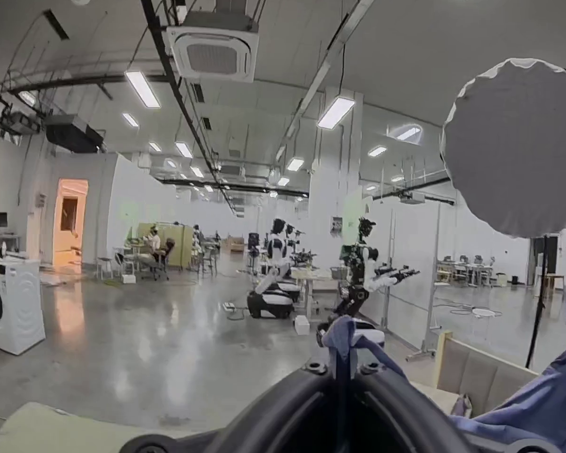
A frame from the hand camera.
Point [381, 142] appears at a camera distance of 751 centimeters.
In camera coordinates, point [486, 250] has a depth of 760 centimeters.
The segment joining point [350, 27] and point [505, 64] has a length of 306 centimeters.
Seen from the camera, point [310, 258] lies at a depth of 472 centimeters.
